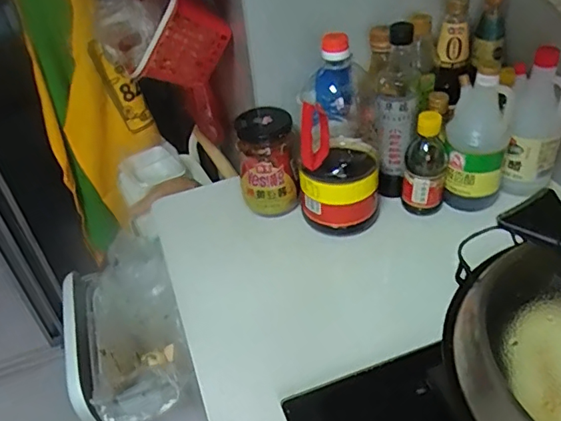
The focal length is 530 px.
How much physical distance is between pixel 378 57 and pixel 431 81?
0.293ft

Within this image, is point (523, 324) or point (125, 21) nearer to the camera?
point (523, 324)

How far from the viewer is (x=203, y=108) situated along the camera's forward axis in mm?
1051

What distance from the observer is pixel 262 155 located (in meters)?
0.74

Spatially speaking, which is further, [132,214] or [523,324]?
[132,214]

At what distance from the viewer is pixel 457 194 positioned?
2.551ft

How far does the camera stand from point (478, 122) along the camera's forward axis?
0.72 m

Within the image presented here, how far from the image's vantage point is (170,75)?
807mm

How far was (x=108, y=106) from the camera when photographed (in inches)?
42.72

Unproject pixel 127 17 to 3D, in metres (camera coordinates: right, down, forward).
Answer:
(-0.223, -0.281, 0.771)

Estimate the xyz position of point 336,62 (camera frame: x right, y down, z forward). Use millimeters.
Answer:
(68, -182, 651)

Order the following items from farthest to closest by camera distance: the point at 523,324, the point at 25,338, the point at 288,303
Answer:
the point at 25,338, the point at 288,303, the point at 523,324

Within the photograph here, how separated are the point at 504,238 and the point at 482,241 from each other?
24mm

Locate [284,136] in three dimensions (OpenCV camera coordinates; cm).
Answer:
(0.6, -10.3, 73.8)

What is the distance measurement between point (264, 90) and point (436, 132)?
0.973 feet

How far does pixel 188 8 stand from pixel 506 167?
50.8 centimetres

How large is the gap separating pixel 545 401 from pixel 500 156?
0.39 m

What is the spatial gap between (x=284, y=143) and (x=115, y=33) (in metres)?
0.32

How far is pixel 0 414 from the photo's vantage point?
5.643 ft

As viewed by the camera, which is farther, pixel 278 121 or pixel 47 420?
pixel 47 420

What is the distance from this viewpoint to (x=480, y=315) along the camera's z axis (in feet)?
1.53

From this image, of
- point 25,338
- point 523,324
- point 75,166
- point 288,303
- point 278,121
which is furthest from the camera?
point 25,338

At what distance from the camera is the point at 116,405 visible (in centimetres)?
68.5
